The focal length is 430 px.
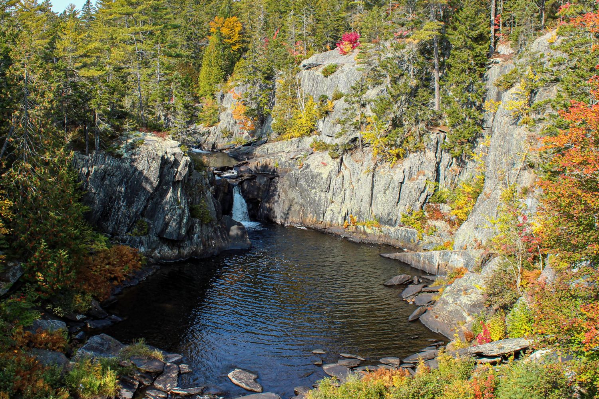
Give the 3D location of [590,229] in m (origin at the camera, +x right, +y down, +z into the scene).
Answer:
(9.92, 0.99, 14.92)

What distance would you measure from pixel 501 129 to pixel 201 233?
108ft

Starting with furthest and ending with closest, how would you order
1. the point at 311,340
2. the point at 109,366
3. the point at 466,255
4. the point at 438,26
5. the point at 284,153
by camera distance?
the point at 284,153 → the point at 438,26 → the point at 466,255 → the point at 311,340 → the point at 109,366

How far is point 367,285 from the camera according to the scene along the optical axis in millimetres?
38588

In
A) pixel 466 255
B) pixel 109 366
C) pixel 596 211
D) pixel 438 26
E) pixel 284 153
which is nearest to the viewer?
pixel 596 211

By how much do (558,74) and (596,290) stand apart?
3251cm

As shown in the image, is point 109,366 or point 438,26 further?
point 438,26

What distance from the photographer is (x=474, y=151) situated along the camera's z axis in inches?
1997

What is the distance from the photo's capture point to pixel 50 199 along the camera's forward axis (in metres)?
29.1

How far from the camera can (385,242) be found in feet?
171

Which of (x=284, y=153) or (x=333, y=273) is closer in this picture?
(x=333, y=273)

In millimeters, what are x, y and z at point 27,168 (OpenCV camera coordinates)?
(-17386, -1982, 27257)

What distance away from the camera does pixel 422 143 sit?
53.1m

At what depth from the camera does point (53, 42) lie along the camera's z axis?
4306cm

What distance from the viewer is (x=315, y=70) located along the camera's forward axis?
7554cm

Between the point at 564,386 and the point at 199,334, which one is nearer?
the point at 564,386

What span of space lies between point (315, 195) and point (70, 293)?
34.9 metres

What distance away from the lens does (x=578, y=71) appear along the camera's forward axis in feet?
116

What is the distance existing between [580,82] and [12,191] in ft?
138

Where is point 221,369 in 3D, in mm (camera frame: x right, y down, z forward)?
(-4420, 9641, 24872)

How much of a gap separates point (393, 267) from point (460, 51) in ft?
94.7

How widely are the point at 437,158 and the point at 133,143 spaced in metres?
34.8

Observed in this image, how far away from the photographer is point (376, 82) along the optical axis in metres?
60.5
